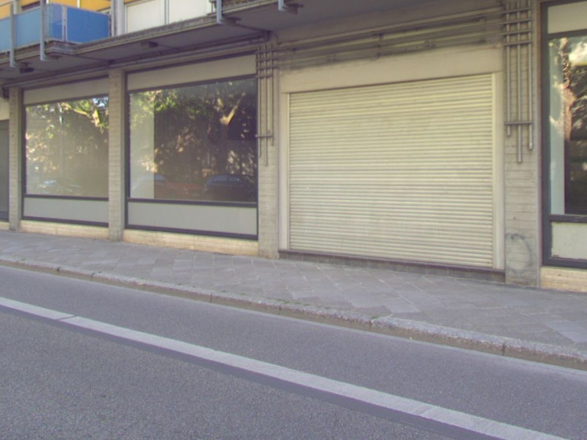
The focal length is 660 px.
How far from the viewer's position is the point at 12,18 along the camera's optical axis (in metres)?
12.5

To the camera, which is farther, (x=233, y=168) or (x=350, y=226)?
(x=233, y=168)

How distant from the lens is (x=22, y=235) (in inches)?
587

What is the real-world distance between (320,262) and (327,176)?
127 cm

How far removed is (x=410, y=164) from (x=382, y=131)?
0.62 meters

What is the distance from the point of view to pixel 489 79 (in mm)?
8395

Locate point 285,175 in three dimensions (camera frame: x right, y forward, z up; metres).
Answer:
(-0.12, 10.41, 0.70)

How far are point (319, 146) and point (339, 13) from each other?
1.96 m

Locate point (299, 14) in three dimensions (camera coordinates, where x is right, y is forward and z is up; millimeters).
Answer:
(84, 9205, 2850)

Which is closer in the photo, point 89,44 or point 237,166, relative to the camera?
point 89,44

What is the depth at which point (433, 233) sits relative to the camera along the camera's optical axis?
894cm

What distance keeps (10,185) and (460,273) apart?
37.2 ft

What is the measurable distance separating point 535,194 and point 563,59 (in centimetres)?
176

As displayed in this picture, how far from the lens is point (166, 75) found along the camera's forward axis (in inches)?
476

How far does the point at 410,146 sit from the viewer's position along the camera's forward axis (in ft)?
29.8

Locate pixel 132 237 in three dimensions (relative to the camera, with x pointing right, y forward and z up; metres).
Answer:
(-3.16, 12.79, -0.33)

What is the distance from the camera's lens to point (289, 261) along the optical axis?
10396 mm

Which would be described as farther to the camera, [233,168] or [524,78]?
[233,168]

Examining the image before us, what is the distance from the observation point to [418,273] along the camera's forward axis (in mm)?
9120

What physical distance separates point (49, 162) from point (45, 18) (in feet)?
16.2

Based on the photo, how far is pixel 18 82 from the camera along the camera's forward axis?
15.1 m

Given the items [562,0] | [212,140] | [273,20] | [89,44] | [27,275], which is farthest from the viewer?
[212,140]

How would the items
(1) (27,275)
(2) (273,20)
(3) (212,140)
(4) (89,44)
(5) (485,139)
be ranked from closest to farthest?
(5) (485,139)
(2) (273,20)
(1) (27,275)
(4) (89,44)
(3) (212,140)
